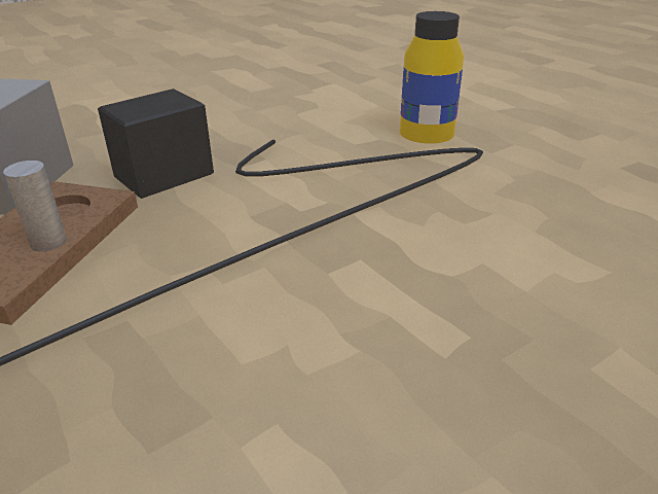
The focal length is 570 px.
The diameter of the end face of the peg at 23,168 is 18 millimeters.
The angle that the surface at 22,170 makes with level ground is 1°.
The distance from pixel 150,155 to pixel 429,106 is 198 millimeters.
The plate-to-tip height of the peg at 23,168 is 43 millimeters.
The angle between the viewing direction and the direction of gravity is 56°.
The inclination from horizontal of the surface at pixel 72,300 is 0°.
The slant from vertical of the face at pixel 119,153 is 0°.
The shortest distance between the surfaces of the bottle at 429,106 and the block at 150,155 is 149 millimeters.
